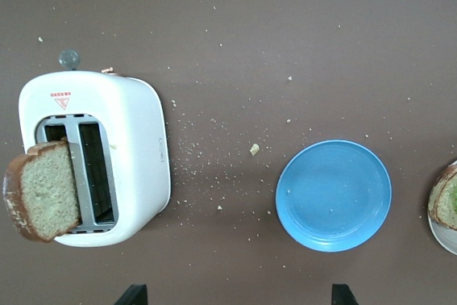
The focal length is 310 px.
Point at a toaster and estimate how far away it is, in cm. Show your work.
Position in the image: (108, 114)
Edge pixels: (86, 71), (106, 245)
Size in the image = sqrt((106 - 86)**2 + (245 - 71)**2) = 175 px
Actual size ~ 21.5 cm
Distance = focal length * actual size / size in the image = 310 * 21.5 / 175 = 38.1 cm
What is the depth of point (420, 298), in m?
0.593
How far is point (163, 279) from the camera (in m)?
0.588
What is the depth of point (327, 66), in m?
0.512
